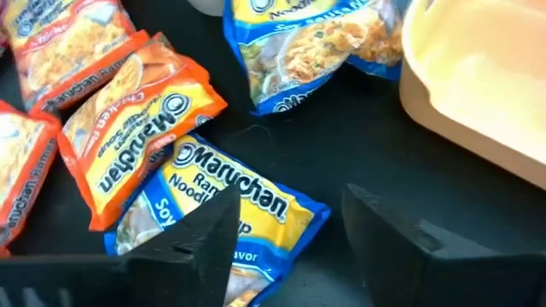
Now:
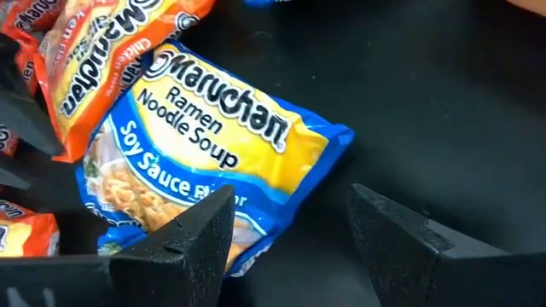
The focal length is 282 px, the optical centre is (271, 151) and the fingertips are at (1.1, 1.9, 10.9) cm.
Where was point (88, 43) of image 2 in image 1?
[125, 136]
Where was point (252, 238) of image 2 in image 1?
[264, 284]
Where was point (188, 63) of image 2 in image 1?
[208, 154]
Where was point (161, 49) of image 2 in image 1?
[183, 140]
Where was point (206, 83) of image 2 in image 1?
[224, 171]
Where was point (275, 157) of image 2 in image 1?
[278, 226]
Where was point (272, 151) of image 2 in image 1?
[276, 221]
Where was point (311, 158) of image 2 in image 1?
[303, 226]
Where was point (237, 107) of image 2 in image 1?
[249, 190]
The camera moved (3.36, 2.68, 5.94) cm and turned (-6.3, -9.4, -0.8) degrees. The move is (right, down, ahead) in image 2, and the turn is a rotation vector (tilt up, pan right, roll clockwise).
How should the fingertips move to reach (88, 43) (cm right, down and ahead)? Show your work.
Same point in image 1: (125, 136)
Lens distortion: small
Without the rotation = (125, 136) rotated by (6.3, 9.4, 0.8) degrees = (179, 105)
Parallax in x = 179 - 88 = 91 px
Pixels from centre = 179 - 271 = -92 px
Depth = (focal length * move right - pixels from centre * move ahead) / parallax = (282 * 3.36 - (-92) * 5.94) / 91 = (947.52 - (-546.48)) / 91 = 1494 / 91 = 16.4 cm
Right of the camera ≈ -10.8 cm
Down from the camera ≈ -6.4 cm
From the fingertips = (right, down, depth) - fingertips = (-10.8, -6.4, 16.4) - (1.1, 1.9, 10.9) = (-11.9, -8.3, 5.5) cm
Between the fingers? no
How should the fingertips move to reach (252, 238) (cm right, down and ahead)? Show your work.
Same point in image 1: (264, 284)
Lens distortion: small
Without the rotation = (264, 284) rotated by (6.3, 9.4, 0.8) degrees = (308, 249)
Parallax in x = 308 - 252 = 56 px
Pixels from centre = 308 - 271 = 37 px
Depth = (focal length * move right - pixels from centre * move ahead) / parallax = (282 * 3.36 - 37 * 5.94) / 56 = (947.52 - 219.78) / 56 = 727.74 / 56 = 13.0 cm
Right of the camera = (x - centre x) * depth / focal length = (252 - 271) * 13.0 / 282 = -0.9 cm
Down from the camera = (y - centre y) * depth / focal length = (238 - 151) * 13.0 / 282 = 4.0 cm
From the fingertips = (right, down, depth) - fingertips = (-0.9, 4.0, 13.0) - (1.1, 1.9, 10.9) = (-2.0, 2.1, 2.1) cm
Between the fingers? no
